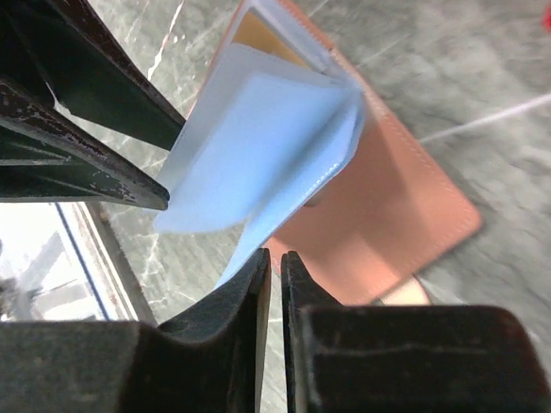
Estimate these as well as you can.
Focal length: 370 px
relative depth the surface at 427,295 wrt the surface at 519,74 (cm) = 4
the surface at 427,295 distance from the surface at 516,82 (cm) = 9
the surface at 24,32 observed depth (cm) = 15
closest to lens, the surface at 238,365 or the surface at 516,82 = surface at 238,365
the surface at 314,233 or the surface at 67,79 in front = surface at 67,79
